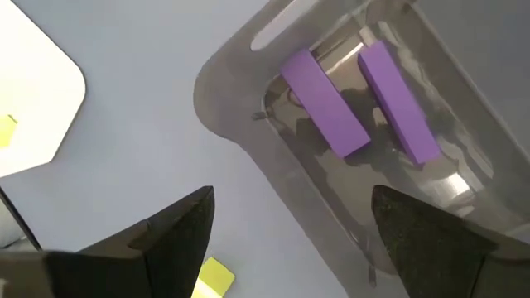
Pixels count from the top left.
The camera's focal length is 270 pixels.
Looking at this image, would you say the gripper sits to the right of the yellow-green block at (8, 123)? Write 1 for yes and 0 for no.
1
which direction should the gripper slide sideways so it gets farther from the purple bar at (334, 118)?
Left.
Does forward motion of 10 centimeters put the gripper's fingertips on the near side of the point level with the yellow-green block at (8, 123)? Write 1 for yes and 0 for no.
1
